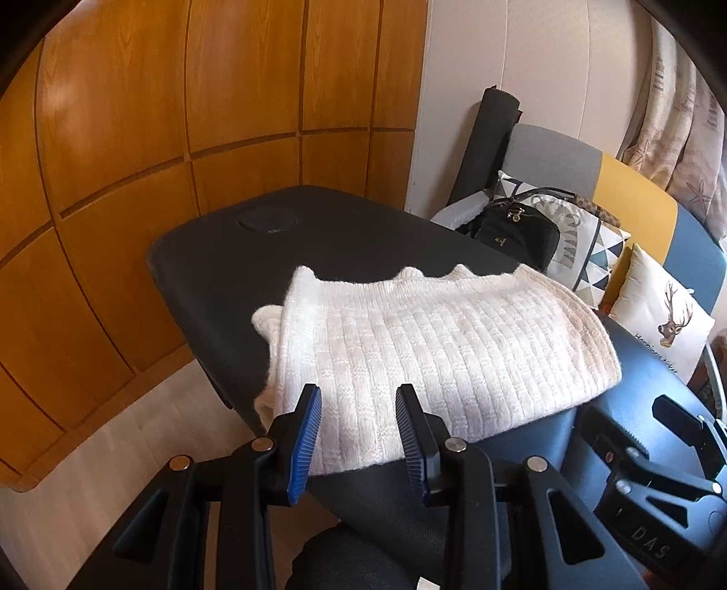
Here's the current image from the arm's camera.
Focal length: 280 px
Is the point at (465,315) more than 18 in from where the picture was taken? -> no
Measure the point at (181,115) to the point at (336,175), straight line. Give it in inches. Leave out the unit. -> 26.1
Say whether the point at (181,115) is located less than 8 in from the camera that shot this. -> no
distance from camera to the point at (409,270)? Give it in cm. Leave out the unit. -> 41.9
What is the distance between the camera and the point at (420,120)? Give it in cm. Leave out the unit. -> 119.9
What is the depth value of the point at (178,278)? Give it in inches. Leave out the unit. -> 16.9
